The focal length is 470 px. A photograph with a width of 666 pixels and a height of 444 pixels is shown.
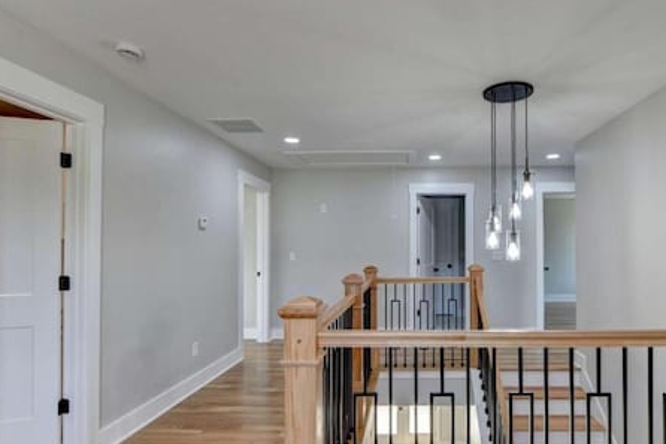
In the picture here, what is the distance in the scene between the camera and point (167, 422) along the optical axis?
343 cm

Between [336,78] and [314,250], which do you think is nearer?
[336,78]

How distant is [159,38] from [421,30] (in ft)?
4.39

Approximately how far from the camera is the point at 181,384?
3.92 metres

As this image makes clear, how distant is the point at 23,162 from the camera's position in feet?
9.29

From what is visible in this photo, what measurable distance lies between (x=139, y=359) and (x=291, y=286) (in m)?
2.95

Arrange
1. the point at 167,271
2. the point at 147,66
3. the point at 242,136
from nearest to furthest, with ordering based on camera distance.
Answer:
the point at 147,66 → the point at 167,271 → the point at 242,136

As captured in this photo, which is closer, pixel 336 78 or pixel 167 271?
pixel 336 78

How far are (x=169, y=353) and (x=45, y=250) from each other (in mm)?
1316

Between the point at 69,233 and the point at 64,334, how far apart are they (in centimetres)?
57

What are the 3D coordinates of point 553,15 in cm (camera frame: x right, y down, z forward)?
(101, -94, 209)

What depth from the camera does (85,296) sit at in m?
2.86

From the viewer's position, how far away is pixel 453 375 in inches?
167

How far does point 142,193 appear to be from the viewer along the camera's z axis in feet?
11.3

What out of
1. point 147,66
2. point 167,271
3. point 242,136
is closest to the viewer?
point 147,66

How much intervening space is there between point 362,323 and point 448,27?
81.0 inches

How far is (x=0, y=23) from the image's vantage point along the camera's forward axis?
2369 millimetres

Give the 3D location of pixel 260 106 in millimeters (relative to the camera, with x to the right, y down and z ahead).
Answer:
(-523, -853, 3641)

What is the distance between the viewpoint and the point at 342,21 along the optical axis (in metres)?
2.27

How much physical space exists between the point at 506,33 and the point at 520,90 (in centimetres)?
74

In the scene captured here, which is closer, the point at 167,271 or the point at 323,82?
the point at 323,82

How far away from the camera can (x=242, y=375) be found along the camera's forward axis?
15.1 feet

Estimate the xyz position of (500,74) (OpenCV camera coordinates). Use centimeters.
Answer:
(102, -89, 277)
